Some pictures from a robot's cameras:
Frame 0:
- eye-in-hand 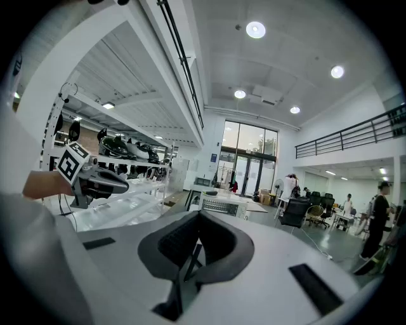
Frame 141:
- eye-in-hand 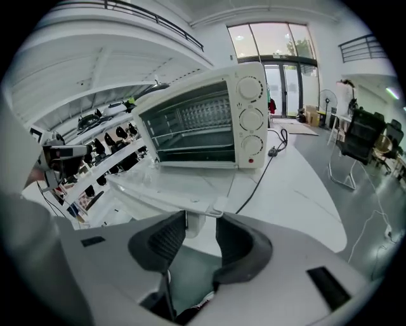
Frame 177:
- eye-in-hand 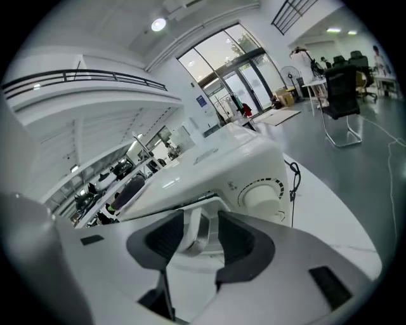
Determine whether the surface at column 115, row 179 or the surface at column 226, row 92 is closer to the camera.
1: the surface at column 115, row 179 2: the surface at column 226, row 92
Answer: 1
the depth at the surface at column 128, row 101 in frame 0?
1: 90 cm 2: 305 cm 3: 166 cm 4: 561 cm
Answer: 3
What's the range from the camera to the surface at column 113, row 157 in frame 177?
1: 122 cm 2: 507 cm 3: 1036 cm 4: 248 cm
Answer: 1
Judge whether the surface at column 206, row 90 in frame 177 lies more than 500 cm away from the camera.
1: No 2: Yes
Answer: 1
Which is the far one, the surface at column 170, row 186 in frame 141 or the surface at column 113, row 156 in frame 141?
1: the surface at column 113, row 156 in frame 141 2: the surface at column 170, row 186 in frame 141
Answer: 1
